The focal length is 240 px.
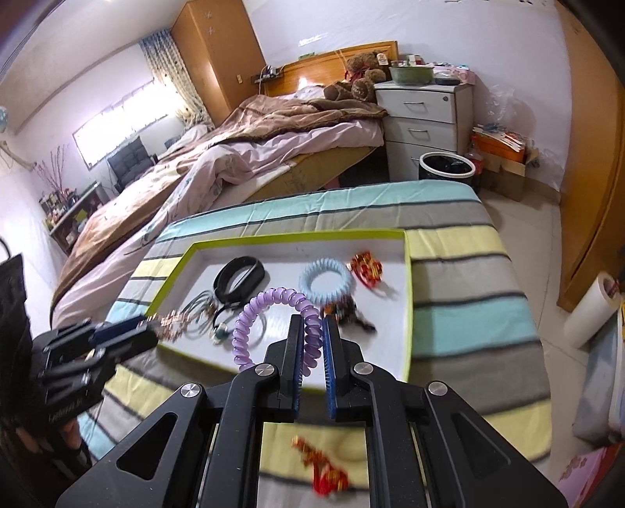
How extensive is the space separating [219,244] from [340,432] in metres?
0.26

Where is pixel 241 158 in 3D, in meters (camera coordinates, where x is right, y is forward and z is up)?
(-0.245, 0.768, 0.365)

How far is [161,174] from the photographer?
46.66 inches

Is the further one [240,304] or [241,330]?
[240,304]

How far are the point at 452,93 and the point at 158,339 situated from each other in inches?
44.31

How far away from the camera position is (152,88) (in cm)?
175.6

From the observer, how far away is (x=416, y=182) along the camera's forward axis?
31.0cm

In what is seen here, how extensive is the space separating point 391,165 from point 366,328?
119.4 cm

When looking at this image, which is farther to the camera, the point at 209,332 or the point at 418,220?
the point at 418,220

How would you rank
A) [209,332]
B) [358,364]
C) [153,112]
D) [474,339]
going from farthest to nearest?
[153,112], [209,332], [474,339], [358,364]

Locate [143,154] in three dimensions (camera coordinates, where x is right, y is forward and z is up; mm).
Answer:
(-1808, 1937, 1160)

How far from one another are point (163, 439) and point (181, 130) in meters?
3.07

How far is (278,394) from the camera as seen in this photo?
6.8 cm

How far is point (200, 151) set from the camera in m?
1.35

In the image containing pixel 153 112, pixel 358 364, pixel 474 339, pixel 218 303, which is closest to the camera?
pixel 358 364

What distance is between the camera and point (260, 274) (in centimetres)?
26.2

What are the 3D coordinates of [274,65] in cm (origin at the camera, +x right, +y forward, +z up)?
(-35.5, 174.5, 193.0)

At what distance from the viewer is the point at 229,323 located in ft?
0.77

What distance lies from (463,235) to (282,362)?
24.3 cm

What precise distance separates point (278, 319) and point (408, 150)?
1.13m

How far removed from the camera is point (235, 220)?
1.248 ft

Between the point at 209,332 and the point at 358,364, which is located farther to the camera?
the point at 209,332

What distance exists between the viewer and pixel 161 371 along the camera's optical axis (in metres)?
0.21
